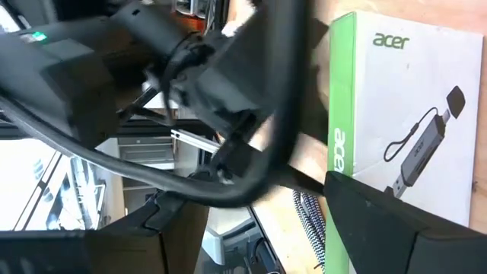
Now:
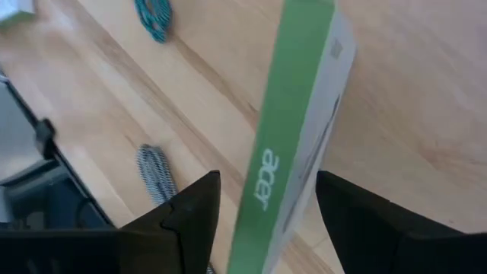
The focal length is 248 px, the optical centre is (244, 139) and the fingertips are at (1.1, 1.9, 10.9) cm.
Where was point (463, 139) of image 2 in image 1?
out of view
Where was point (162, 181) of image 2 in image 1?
[312, 215]
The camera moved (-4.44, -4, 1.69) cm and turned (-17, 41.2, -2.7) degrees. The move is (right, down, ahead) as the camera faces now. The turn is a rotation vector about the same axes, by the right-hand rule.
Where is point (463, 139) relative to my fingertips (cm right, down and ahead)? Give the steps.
Match in image 1: out of view, so can't triangulate
Depth: about 12.3 cm
Right of the camera = (x - centre x) * depth / focal length = (463 - 244) * 12.3 / 248 = 10.9 cm
Down from the camera = (y - centre y) * depth / focal length = (139 - 139) * 12.3 / 248 = 0.0 cm
Offset = (right, down, depth) - fingertips = (10.9, 0.0, 12.3) - (1.1, 1.9, 10.9) = (9.8, -1.9, 1.4) cm
Would the fingertips close on that exact spot? no
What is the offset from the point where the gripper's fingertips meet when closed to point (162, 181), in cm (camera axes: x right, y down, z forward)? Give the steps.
Match in image 1: (312, 215)
Lens distortion: small
Without the rotation = (312, 215) rotated by (17, -41.2, 2.7) degrees = (121, 137)
Disparity in y = 137 - 181 = -44 px
Pixels from centre = 137 - 139 = -2 px
Depth = (focal length * move down - pixels from centre * move ahead) / disparity = (248 * (-4) - (-2) * 1.69) / (-44) = (-992 - (-3.38)) / (-44) = -988.62 / (-44) = 22.5 cm
Right of the camera = (x - centre x) * depth / focal length = (162 - 244) * 22.5 / 248 = -7.4 cm
Down from the camera = (y - centre y) * depth / focal length = (181 - 139) * 22.5 / 248 = 3.8 cm
Offset = (right, down, depth) - fingertips = (-7.4, 3.8, 22.5) - (1.1, 1.9, 10.9) = (-8.5, 1.9, 11.6) cm
Would the fingertips close on that exact spot? no
